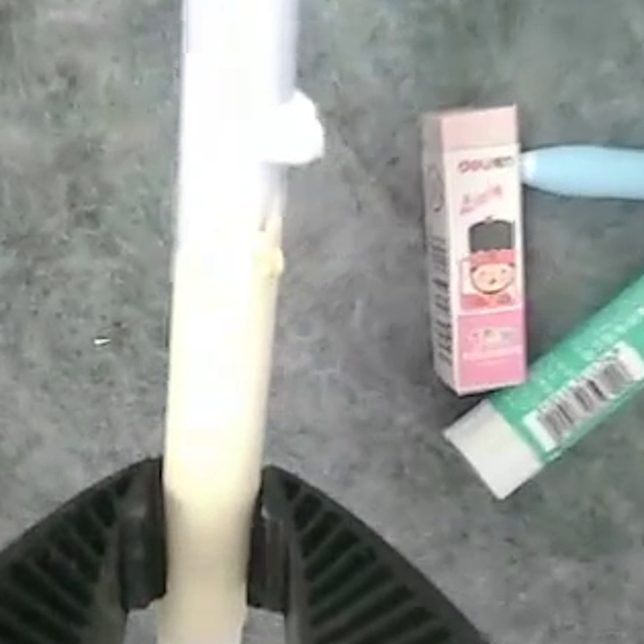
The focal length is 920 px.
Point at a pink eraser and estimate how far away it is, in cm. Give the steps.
Position in the image: (471, 144)
Opposite edges: (469, 110), (481, 390)
Span in pixels = sqrt((481 - 469)^2 + (390 - 110)^2) = 280 px
Physical span ≈ 5.9 cm
Distance = focal length * physical span / span in pixels = 920 * 5.9 / 280 = 19.4 cm
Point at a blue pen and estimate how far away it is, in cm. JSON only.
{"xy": [575, 172], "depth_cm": 20.2}
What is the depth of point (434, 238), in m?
0.200
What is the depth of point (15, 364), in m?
0.199
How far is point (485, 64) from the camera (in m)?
0.203
